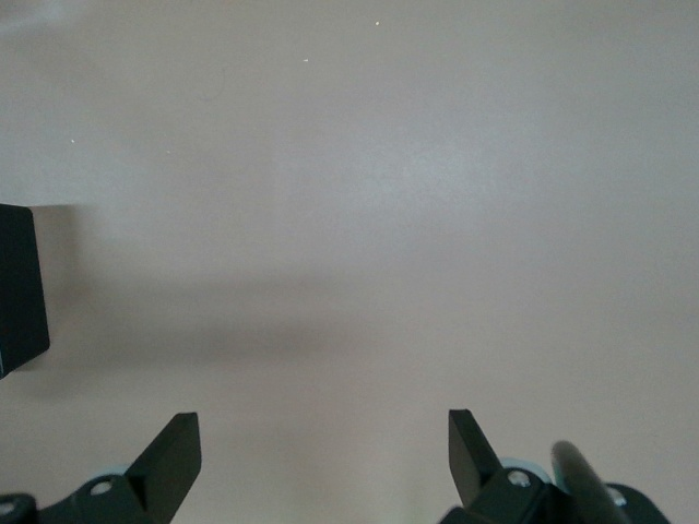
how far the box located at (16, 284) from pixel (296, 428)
Around 44.9 centimetres.
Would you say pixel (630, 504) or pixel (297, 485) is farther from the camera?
Pixel (297, 485) is further away.
